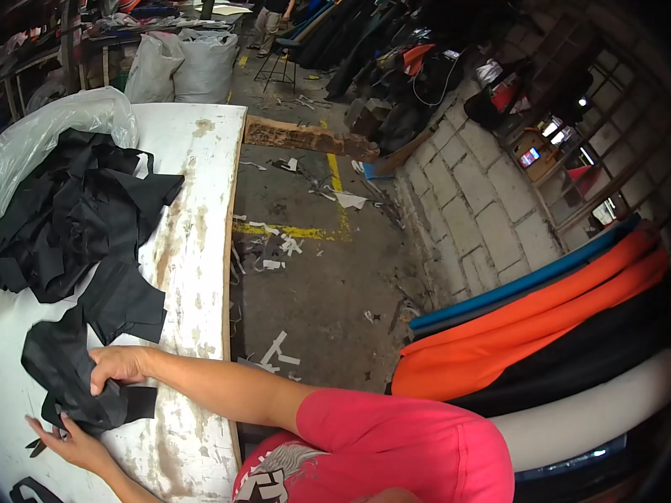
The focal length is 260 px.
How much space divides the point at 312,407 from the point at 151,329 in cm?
29.9

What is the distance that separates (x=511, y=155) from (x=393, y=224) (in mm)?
1000

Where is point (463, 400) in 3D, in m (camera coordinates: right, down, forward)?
(0.593, 0.671, 0.928)

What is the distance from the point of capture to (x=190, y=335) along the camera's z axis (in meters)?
0.370

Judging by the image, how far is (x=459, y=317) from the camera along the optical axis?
133.2 centimetres

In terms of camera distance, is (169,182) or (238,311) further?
(238,311)

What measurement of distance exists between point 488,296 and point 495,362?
0.490 m

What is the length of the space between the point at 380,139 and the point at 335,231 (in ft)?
2.951

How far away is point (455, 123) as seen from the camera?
1511mm

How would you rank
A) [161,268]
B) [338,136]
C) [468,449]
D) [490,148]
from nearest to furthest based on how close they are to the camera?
[468,449]
[161,268]
[338,136]
[490,148]

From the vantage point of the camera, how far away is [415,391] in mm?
1098

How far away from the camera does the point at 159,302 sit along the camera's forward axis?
36.4 cm

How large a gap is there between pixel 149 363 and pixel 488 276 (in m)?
1.588

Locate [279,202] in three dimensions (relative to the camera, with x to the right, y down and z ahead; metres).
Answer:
(-0.352, -0.313, 1.595)

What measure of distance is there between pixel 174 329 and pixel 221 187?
328 millimetres

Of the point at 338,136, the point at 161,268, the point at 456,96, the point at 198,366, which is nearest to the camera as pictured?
the point at 198,366

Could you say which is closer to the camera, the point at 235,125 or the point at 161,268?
the point at 161,268

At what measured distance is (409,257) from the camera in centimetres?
177.8

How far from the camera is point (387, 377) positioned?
1.286 meters

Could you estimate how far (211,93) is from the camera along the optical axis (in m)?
1.187

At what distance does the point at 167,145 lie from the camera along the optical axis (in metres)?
0.527

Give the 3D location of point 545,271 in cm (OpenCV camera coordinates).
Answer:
(105.9, 9.4, 97.5)
